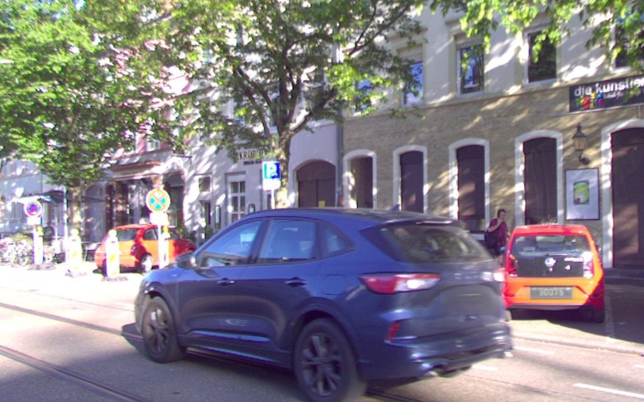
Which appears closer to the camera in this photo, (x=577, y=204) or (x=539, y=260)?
(x=539, y=260)

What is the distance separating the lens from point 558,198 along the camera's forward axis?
1512 centimetres

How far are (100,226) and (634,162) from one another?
29.3 metres

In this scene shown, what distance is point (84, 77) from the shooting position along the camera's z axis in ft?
85.5

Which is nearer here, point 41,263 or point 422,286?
point 422,286

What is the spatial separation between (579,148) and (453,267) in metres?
11.5

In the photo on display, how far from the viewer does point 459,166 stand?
58.2 feet

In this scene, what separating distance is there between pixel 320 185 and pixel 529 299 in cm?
1784

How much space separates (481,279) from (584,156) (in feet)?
38.6

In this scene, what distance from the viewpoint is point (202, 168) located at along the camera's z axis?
1091 inches

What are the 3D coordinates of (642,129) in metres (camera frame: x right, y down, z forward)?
(7.35, -1.61, 13.62)

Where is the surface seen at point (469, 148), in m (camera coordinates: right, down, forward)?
(4.16, -1.44, 17.31)

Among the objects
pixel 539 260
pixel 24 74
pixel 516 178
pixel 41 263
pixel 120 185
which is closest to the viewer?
pixel 539 260

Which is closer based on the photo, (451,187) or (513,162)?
(513,162)

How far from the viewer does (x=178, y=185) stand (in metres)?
29.2

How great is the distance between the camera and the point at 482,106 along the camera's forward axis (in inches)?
667

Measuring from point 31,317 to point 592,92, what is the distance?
42.2 feet

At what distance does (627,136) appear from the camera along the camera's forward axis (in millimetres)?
13988

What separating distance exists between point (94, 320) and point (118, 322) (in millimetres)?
457

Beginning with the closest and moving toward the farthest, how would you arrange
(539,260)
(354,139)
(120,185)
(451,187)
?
(539,260) < (451,187) < (354,139) < (120,185)

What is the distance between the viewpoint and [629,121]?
45.5 feet

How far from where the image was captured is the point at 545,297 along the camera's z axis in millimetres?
4571

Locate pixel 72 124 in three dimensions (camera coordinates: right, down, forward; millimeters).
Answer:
(-10310, -3081, 27951)
